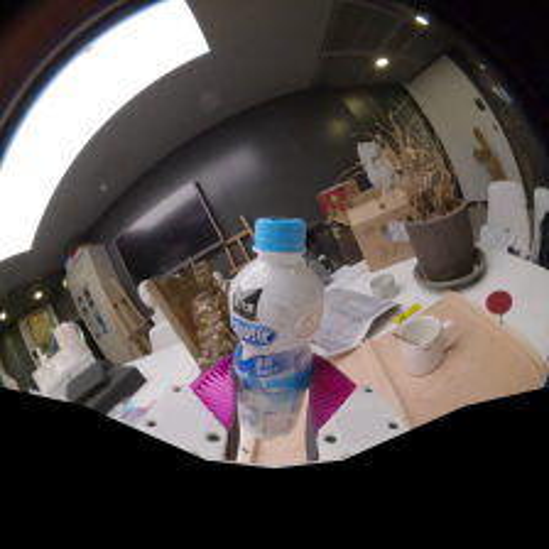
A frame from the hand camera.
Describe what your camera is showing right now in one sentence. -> A white plastic bottle with a blue cap stands between my magenta-padded gripper fingers, with a cluttered table behind it holding a white pitcher, papers, a cardboard box and a pot of dried plants.
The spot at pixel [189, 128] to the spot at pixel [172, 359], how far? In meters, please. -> Estimated: 2.530 m.
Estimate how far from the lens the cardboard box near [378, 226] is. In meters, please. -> 0.762 m.
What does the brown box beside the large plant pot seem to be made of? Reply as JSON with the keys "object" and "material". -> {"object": "brown box", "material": "cardboard"}
